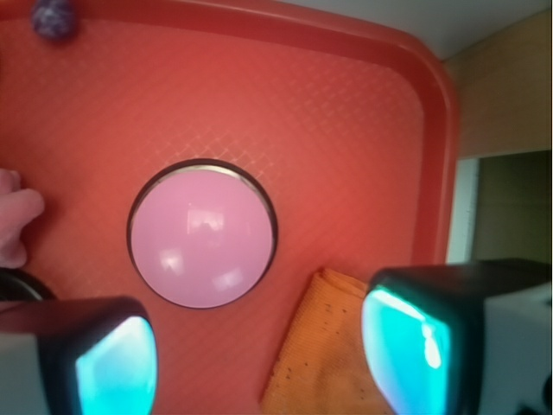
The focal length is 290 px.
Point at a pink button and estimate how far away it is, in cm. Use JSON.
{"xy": [201, 233], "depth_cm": 14.7}
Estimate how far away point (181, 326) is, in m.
0.182
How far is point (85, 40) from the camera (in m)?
0.166
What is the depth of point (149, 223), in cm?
14.3
